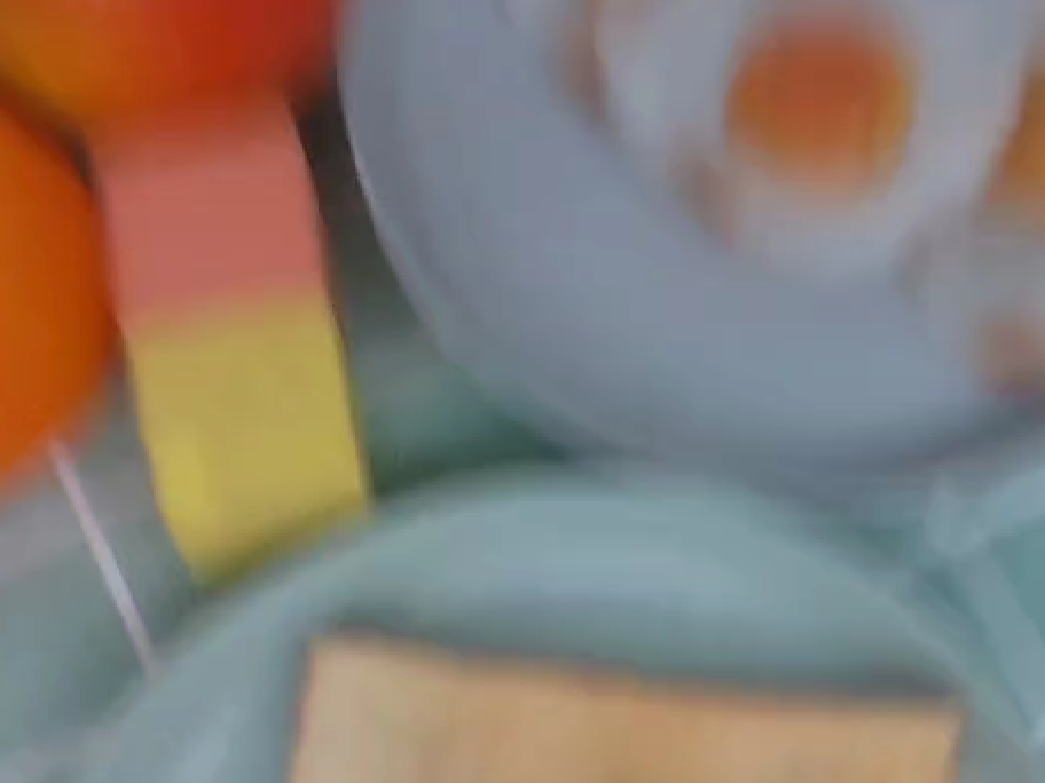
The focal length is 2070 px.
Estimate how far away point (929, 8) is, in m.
0.448
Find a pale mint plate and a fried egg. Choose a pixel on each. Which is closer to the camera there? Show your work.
Pale mint plate: at (663, 578), depth ≈ 39.1 cm
Fried egg: at (816, 62), depth ≈ 44.1 cm
Depths: 39.1 < 44.1
Answer: pale mint plate
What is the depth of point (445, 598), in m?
0.386
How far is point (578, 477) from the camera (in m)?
0.402
